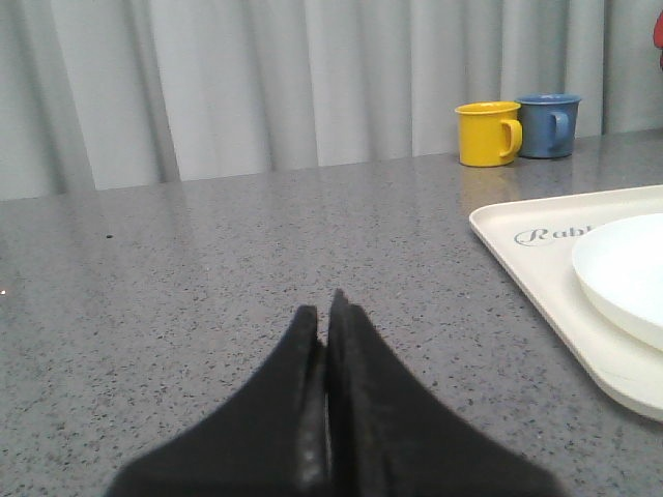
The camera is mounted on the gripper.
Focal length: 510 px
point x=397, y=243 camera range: 424 mm.
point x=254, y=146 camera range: 700 mm.
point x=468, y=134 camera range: 619 mm.
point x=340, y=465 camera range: 88 mm.
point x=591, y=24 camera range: 667 mm.
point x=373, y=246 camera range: 422 mm.
